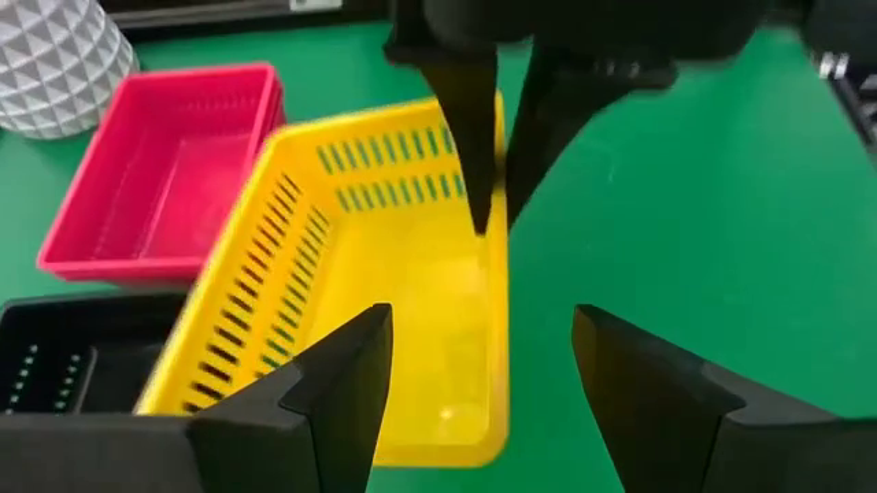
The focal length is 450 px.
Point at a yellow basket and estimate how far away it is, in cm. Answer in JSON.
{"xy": [348, 237], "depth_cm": 23.3}
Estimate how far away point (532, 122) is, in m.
0.130
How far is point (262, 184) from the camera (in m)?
0.193
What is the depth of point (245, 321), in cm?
17.4
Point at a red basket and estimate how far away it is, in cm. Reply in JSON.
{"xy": [189, 121], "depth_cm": 32.5}
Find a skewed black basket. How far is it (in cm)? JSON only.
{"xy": [84, 340], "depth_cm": 26.9}
